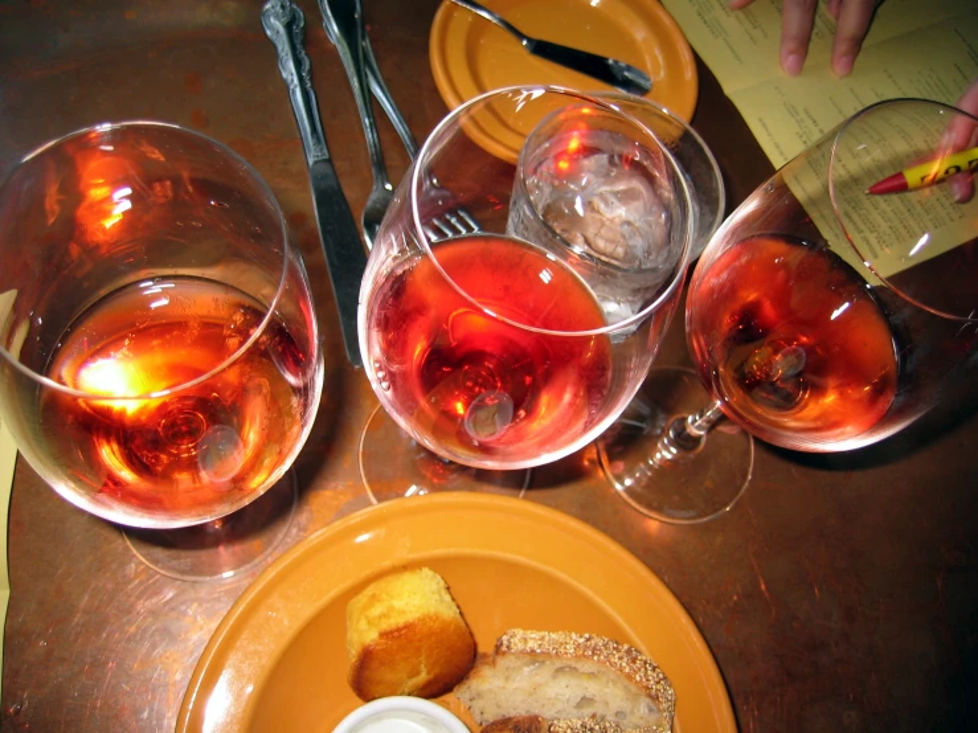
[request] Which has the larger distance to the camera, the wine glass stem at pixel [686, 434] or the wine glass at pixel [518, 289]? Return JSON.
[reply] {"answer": "wine glass stem"}
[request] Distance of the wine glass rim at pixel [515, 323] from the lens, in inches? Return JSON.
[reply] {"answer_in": 11}
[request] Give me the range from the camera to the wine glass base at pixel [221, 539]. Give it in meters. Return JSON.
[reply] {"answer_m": 0.38}
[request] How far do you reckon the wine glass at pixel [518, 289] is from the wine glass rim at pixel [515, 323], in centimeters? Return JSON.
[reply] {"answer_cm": 6}
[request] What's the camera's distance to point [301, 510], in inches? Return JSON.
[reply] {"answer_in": 15}
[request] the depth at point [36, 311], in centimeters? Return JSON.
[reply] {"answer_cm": 32}
